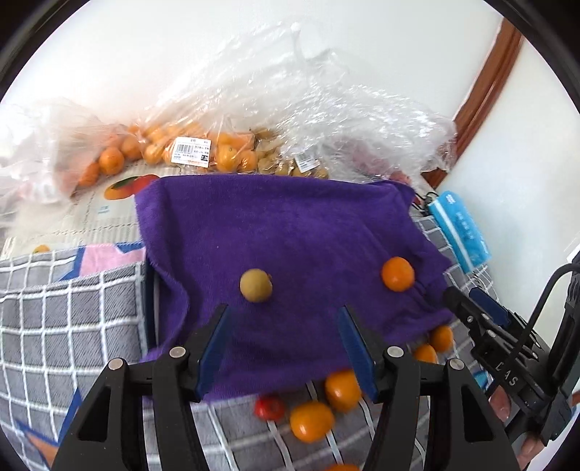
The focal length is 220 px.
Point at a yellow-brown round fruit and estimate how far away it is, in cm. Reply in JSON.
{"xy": [254, 282], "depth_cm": 17.5}
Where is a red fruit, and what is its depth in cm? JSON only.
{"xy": [268, 408], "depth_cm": 13.2}
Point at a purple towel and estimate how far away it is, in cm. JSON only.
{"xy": [323, 237], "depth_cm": 25.5}
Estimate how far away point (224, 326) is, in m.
0.093
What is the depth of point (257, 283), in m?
0.176
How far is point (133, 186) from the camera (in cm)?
22.5
